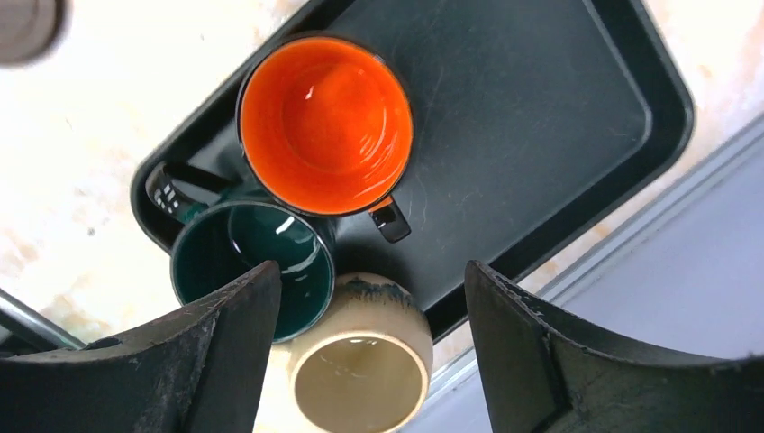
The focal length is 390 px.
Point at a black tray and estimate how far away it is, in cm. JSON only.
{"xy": [550, 96], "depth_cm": 27.9}
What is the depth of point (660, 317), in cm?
29.7
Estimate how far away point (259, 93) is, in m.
0.204
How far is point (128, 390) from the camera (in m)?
0.058
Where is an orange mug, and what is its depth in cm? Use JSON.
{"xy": [324, 121], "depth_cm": 26.8}
